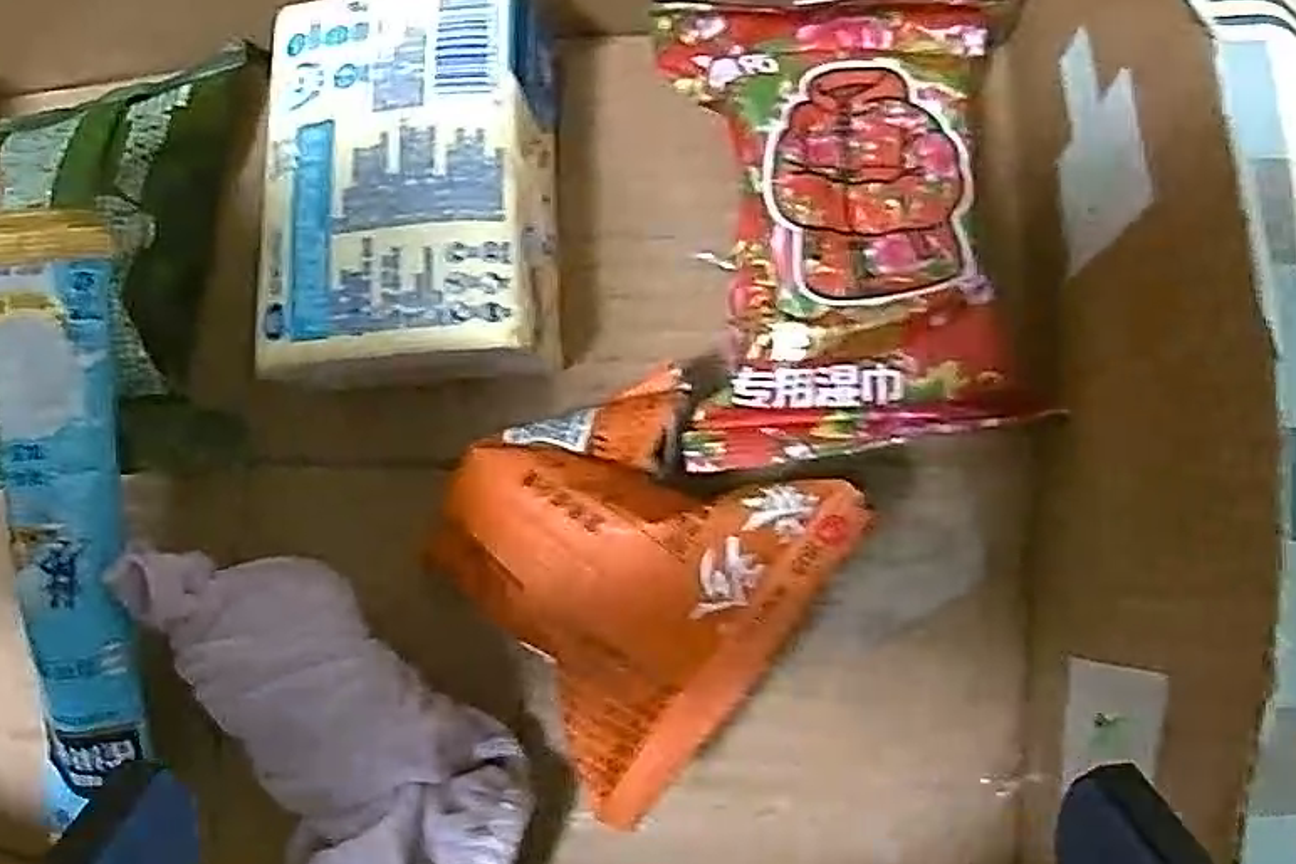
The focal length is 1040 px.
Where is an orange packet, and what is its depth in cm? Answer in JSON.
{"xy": [667, 596], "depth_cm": 18.5}
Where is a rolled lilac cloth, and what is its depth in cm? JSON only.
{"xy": [363, 780], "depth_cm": 20.1}
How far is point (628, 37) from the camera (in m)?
0.25
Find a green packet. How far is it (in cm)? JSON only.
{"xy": [160, 173], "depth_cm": 23.0}
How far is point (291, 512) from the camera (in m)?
0.25
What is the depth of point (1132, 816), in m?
0.09
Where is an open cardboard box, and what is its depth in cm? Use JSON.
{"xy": [1167, 274], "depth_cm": 15.7}
